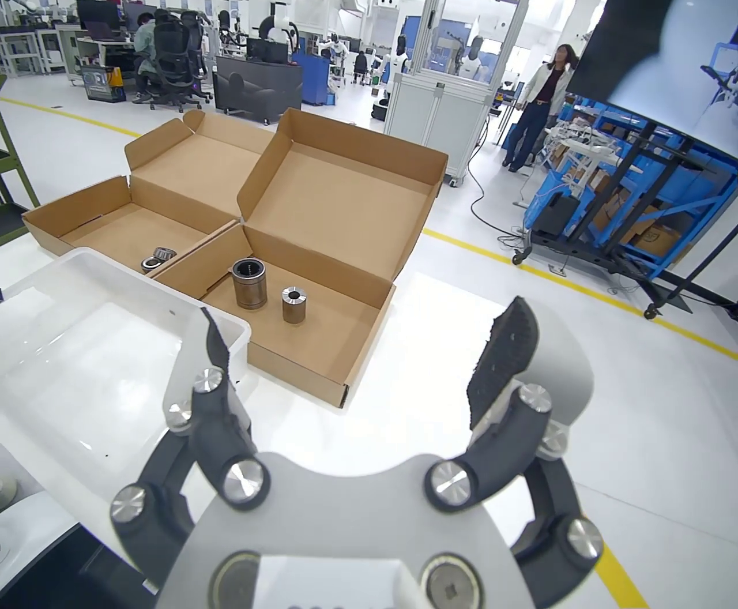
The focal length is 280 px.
Input: Where would you grab the cylinder located at 249,271, its left or right side, to pull it out toward the nearest side edge of the image?
Output: Left.
Input: Rotate the picture 90 degrees anticlockwise: which edge, bottom or top, is the cylinder located at 249,271 now closer to?
Output: Bottom.
